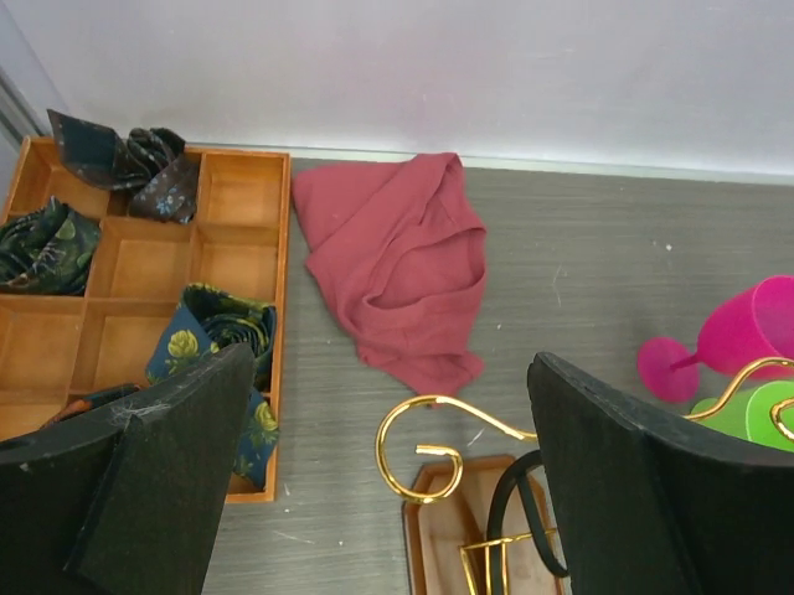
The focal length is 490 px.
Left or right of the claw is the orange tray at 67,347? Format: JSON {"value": "left"}
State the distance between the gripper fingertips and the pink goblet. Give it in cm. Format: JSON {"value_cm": 37.9}
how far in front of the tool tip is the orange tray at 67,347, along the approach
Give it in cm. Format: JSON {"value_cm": 17.0}
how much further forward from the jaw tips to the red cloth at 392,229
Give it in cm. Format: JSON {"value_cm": 30.7}
